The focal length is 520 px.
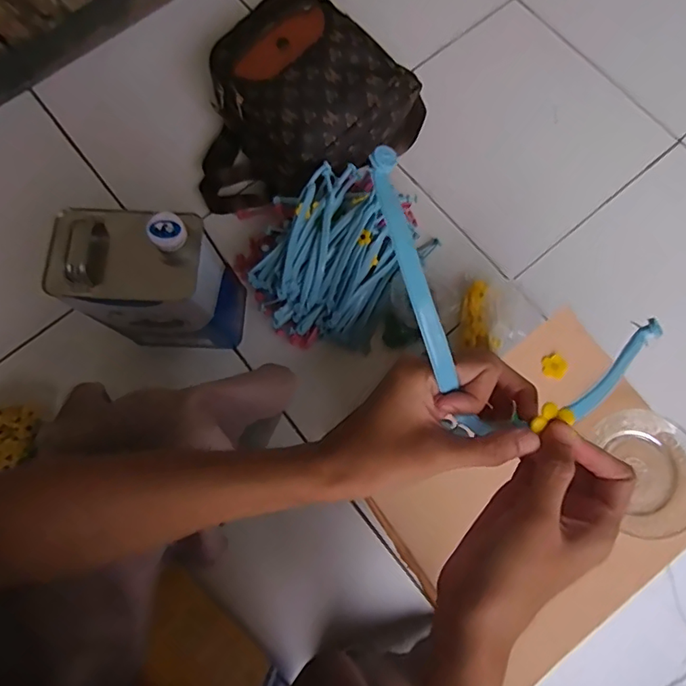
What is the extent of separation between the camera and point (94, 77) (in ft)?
3.028

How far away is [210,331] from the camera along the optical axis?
29.46 inches

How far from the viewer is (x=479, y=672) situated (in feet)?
0.809

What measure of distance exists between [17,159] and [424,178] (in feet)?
2.416

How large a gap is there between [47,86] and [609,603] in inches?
43.24

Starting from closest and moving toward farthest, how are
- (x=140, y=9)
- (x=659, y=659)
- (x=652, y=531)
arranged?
(x=652, y=531) < (x=659, y=659) < (x=140, y=9)

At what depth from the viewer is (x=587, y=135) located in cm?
86.9

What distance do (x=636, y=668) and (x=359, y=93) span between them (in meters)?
0.852

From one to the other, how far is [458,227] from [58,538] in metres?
0.683

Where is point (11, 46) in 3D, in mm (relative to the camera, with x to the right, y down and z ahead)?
(-525, -471, 807)

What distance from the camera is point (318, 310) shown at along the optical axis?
74.2 cm

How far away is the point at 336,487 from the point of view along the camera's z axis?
28.1 centimetres

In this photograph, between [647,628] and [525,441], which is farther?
[647,628]

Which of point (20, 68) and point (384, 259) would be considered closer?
point (384, 259)

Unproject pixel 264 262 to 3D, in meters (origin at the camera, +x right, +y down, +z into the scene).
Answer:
(-0.110, -0.114, 0.724)

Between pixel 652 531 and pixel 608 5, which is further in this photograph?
pixel 608 5

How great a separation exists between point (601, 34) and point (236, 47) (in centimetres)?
68.4

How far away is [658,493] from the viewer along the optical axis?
0.484 m

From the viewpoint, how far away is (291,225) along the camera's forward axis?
714mm

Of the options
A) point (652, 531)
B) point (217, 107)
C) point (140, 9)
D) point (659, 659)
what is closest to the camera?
point (652, 531)

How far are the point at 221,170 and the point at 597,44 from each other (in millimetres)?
739

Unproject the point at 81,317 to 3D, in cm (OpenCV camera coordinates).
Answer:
(-40.4, -4.0, 80.3)

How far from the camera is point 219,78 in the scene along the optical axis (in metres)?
0.777
